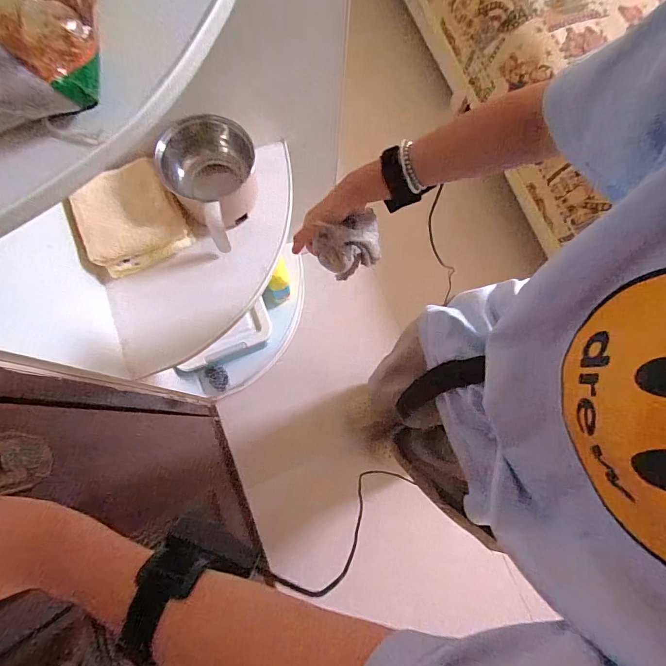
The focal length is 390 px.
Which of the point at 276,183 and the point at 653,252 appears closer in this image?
the point at 653,252

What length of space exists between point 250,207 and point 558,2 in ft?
3.959

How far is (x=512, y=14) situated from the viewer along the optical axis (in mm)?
1187

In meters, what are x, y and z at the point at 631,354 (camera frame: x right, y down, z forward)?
(0.172, 0.012, 0.225)

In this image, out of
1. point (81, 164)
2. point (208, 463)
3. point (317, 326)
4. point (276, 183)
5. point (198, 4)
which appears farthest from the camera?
point (317, 326)

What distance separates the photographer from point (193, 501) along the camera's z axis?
1.046 m

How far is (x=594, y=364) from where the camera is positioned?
256 mm

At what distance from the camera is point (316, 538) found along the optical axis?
1.222m

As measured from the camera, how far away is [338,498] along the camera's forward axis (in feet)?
4.259

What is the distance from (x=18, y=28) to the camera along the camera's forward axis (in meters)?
0.236

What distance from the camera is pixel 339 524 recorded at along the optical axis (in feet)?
4.137

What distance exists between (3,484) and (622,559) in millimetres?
519

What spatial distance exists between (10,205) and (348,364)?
1.141 meters

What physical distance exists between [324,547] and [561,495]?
1.094 metres

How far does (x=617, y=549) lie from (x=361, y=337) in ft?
3.659

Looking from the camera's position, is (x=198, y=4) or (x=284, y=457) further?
(x=284, y=457)

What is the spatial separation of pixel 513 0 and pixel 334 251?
126.5 cm

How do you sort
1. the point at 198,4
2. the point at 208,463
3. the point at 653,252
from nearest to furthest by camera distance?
the point at 653,252
the point at 198,4
the point at 208,463

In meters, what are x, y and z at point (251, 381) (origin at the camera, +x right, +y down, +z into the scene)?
(-0.268, 0.160, 1.278)

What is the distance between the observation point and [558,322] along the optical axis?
0.295 metres

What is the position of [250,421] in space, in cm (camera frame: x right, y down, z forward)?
(-27.2, 29.3, 128.9)

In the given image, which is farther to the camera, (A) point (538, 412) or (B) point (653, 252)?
(A) point (538, 412)

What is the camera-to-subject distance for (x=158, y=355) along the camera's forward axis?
73.6cm
